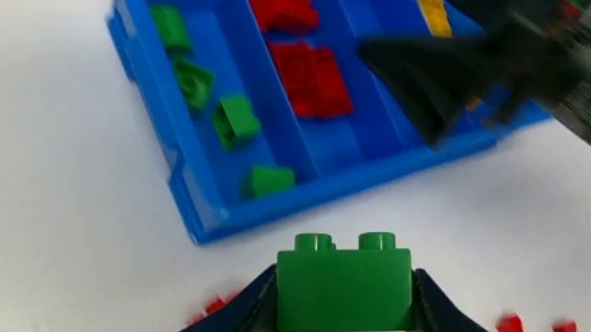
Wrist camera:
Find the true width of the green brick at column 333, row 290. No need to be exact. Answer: 2 cm
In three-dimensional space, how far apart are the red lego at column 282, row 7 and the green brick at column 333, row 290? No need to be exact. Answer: 35 cm
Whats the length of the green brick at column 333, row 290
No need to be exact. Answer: 3 cm
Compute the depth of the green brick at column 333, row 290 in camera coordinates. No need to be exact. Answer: 12 cm
